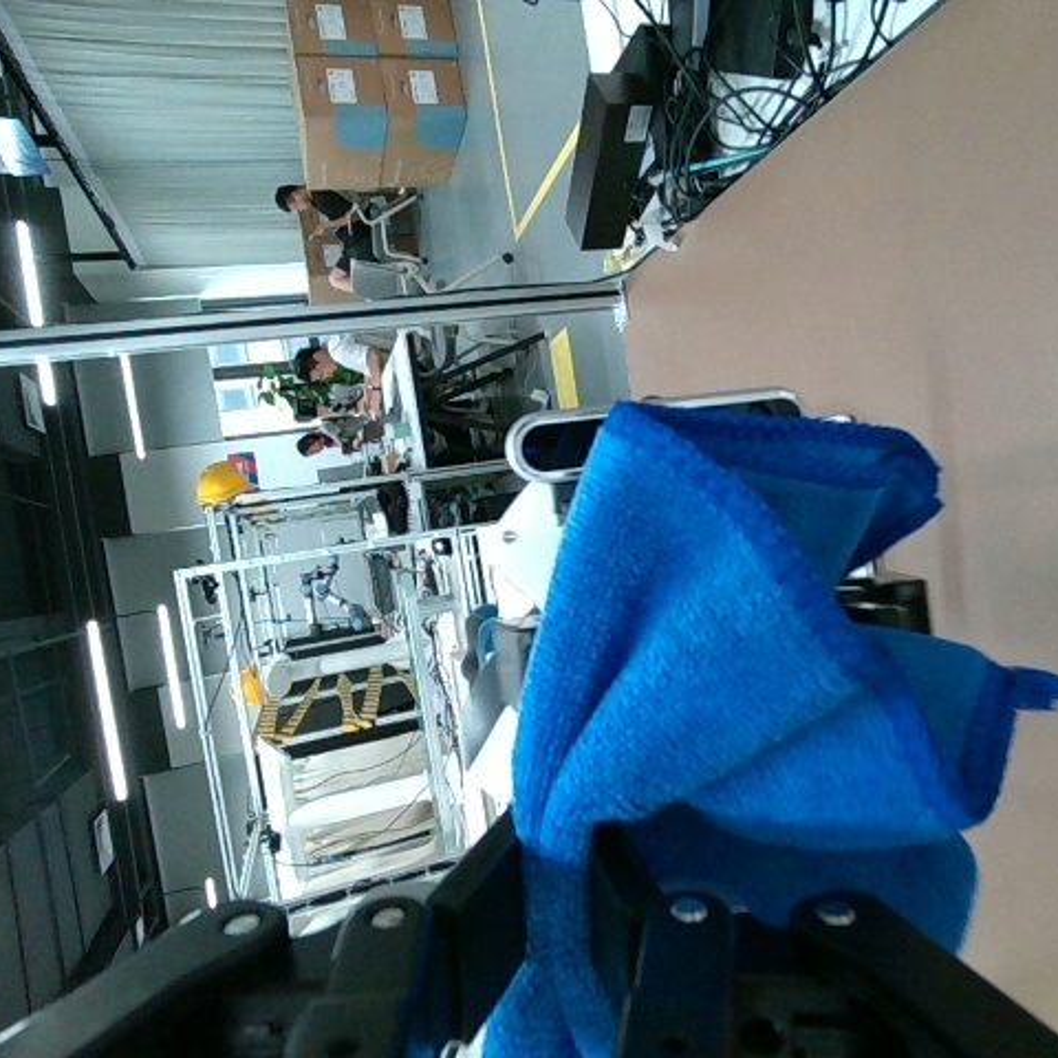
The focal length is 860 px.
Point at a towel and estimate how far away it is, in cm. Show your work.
Pixel: (743, 706)
Endpoints: (519, 724), (1003, 774)
Size in the image = sqrt((1003 - 519)^2 + (774 - 724)^2) = 487 px
Actual size ≈ 8.2 cm
Depth = focal length * actual size / size in the image = 860 * 8.2 / 487 = 14.5 cm
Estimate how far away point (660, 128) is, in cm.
116.5
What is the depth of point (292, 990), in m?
0.102
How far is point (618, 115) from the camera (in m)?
1.160
